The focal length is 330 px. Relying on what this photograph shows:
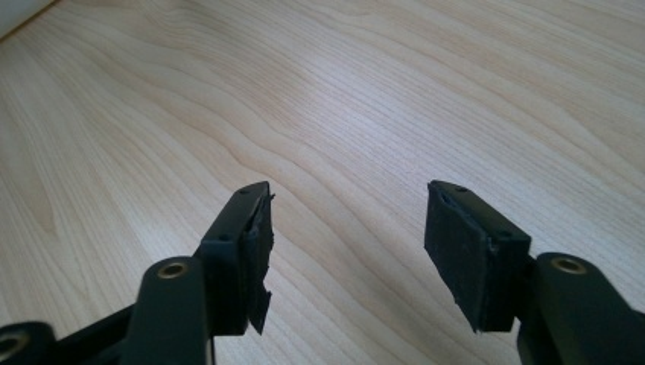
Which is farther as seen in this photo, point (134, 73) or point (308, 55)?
point (134, 73)

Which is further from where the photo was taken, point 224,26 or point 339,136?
point 224,26

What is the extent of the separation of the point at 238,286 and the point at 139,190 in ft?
0.51

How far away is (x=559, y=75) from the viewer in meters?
0.17

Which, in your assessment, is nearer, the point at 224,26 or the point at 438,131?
the point at 438,131

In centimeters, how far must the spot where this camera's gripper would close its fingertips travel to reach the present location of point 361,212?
5.3

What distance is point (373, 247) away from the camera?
0.511ft

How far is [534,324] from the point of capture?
6.2 cm

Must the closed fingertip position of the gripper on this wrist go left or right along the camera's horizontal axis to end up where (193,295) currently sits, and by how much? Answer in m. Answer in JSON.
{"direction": "left", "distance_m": 0.032}

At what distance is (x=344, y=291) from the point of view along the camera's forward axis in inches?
5.92

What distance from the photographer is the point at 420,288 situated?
14.5 centimetres

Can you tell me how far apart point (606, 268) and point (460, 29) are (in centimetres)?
14.5

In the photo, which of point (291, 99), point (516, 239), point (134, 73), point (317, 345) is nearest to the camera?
point (516, 239)

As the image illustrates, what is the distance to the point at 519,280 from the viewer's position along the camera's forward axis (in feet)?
0.22

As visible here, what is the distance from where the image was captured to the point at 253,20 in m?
0.24

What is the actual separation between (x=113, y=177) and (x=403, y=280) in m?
0.18

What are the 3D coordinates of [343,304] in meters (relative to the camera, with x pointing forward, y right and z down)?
(0.148, 0.009, 0.055)

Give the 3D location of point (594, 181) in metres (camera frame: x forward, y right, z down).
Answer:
(0.148, 0.123, 0.000)

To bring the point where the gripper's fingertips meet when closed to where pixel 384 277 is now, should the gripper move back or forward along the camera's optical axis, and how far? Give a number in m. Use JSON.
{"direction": "forward", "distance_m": 0.037}

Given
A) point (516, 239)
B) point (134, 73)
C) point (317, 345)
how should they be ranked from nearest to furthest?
point (516, 239) < point (317, 345) < point (134, 73)

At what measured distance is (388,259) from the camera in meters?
0.15

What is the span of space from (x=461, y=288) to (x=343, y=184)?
0.326 feet

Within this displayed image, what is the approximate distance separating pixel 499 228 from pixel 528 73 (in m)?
0.15

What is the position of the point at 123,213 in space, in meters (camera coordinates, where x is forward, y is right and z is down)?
(0.191, -0.115, 0.018)

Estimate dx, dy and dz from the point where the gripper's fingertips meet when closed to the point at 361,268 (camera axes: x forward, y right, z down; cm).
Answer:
(4.1, 0.9, 3.3)

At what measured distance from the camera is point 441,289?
0.14 m

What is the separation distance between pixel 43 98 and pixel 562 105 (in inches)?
13.54
